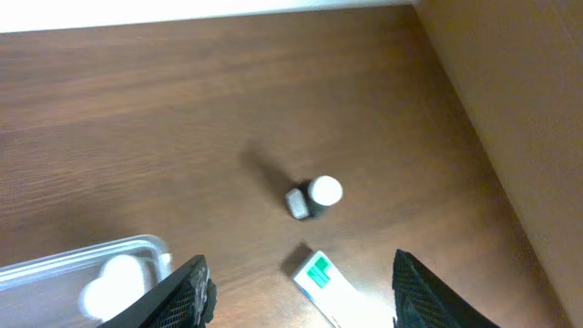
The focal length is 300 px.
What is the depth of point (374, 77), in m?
0.552
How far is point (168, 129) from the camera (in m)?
0.419
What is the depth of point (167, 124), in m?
0.421
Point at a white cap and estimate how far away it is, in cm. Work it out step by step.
Position in the image: (324, 188)
Edges: (314, 179), (337, 201)
Size in pixels = √((337 − 314)² + (201 − 179)²) = 32 px
Real size ≈ 3.6 cm
Depth = focal length × real size ÷ size in pixels = 300 × 3.6 ÷ 32 = 33.8 cm
